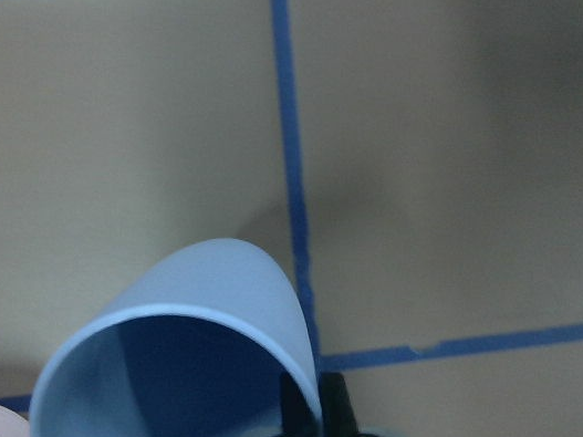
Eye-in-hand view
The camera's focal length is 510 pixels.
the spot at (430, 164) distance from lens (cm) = 29.0
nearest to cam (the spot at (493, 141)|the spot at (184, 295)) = spot at (184, 295)
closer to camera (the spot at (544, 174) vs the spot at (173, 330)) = spot at (173, 330)
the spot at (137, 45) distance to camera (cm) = 28.8
